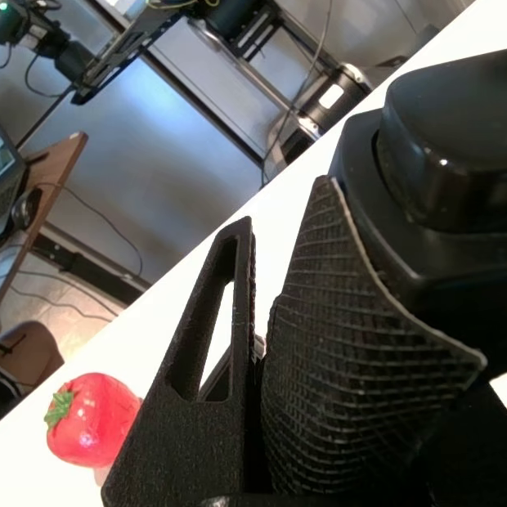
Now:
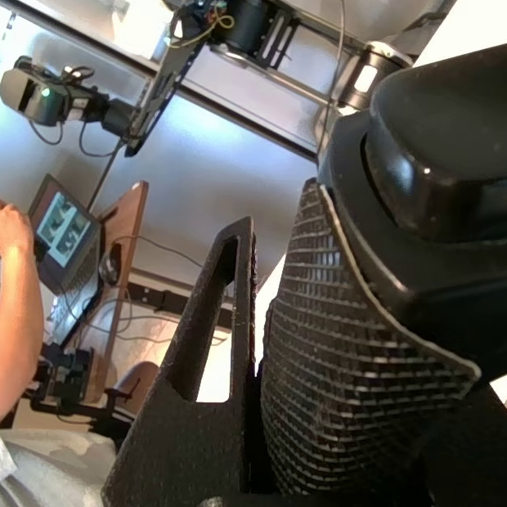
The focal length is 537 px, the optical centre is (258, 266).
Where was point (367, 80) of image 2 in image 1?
[332, 98]
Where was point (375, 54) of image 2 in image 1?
[346, 75]
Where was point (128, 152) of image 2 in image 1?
[76, 99]
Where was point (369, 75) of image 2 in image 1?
[335, 94]
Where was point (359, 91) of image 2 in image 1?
[321, 107]
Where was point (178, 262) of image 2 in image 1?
[99, 225]
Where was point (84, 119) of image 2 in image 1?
[37, 51]
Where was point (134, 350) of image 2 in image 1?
[27, 310]
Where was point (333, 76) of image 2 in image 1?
[300, 87]
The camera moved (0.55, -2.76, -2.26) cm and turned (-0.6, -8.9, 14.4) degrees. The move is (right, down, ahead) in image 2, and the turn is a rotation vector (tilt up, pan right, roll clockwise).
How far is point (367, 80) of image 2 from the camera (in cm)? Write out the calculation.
In image 1: (332, 98)
Lens distortion: small
Without the rotation = (332, 98) rotated by (0.6, 8.9, -14.4) degrees = (372, 63)
Parallax in y = 63 - 80 = -17 px
Pixels from centre = 63 - 266 = -203 px
Depth = (focal length · move down - pixels from centre · move ahead) / parallax = (537 · (-2.76) - (-203) · (-2.26)) / (-17) = (-1482.12 - 458.78) / (-17) = -1940.9 / (-17) = 114.2 cm
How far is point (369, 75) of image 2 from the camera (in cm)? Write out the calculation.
In image 1: (335, 94)
Lens distortion: small
Without the rotation = (335, 94) rotated by (0.6, 8.9, -14.4) degrees = (374, 58)
Parallax in y = 58 - 75 = -17 px
Pixels from centre = 58 - 266 = -208 px
Depth = (focal length · move down - pixels from centre · move ahead) / parallax = (537 · (-2.76) - (-208) · (-2.26)) / (-17) = (-1482.12 - 470.08) / (-17) = -1952.2 / (-17) = 114.8 cm
